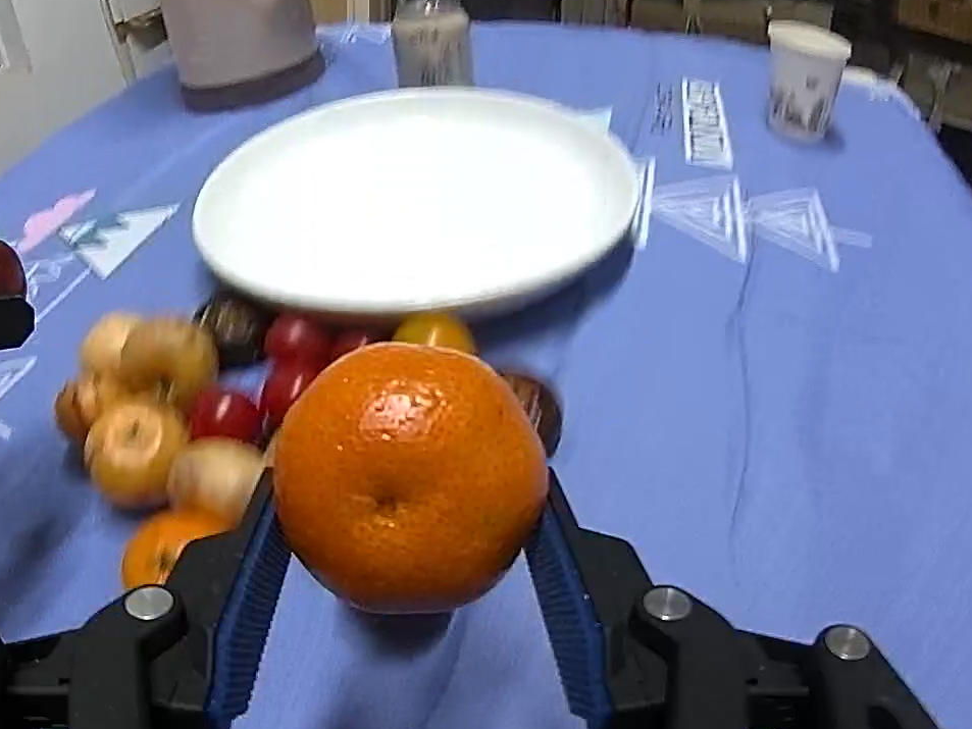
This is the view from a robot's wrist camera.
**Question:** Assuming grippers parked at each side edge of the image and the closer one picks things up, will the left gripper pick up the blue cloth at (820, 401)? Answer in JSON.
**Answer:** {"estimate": "no"}

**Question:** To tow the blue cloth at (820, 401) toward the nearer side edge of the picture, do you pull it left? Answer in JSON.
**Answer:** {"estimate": "no"}

